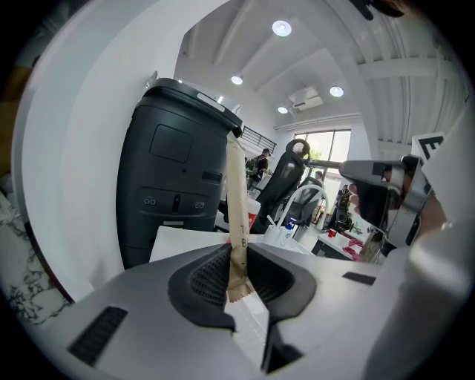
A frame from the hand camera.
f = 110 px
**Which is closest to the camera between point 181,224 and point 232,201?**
point 232,201

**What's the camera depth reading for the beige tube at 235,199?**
Approximately 10.8 cm.

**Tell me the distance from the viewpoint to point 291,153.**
The depth is 66.6 cm.

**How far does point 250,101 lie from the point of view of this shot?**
It's about 475.5 cm away.

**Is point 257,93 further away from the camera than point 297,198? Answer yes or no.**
yes

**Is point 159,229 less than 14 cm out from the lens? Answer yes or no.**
no

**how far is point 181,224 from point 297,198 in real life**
Just about 119.3 cm.

